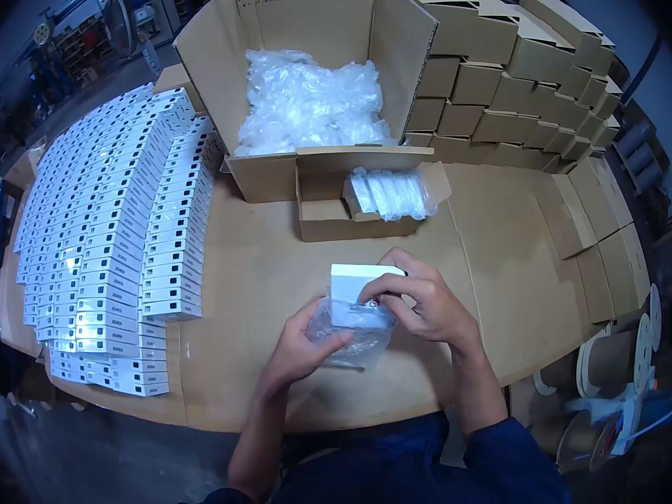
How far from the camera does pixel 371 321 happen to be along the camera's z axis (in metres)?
0.322

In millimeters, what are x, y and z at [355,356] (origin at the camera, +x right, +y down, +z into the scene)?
(28, 147, 343)

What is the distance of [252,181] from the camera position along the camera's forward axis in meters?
0.448

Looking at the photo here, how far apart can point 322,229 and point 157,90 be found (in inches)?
20.13

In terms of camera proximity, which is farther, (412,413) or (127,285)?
(412,413)

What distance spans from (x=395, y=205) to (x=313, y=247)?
170 mm

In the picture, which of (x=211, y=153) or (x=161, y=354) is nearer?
(x=161, y=354)

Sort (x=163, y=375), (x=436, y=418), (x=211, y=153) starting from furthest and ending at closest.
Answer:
(x=211, y=153), (x=436, y=418), (x=163, y=375)

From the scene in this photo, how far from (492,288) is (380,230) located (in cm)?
28.3

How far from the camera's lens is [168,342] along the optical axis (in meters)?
0.412

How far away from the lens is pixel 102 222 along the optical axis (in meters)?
0.303

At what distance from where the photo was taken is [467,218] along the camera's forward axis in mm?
534

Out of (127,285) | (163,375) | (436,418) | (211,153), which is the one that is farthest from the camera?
(211,153)

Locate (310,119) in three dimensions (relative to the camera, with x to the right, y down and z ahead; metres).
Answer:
(-0.050, -0.269, 0.474)

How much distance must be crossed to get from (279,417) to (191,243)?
336mm

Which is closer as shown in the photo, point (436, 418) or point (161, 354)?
point (161, 354)

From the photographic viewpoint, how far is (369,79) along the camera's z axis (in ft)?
1.447

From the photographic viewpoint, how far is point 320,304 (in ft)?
1.047

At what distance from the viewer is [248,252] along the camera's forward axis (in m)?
0.471

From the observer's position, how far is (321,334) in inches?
13.42

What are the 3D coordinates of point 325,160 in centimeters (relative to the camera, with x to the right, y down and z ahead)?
(-1.8, -17.0, 46.3)

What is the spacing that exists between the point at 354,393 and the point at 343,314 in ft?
0.613

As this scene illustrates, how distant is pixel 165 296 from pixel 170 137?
360 millimetres
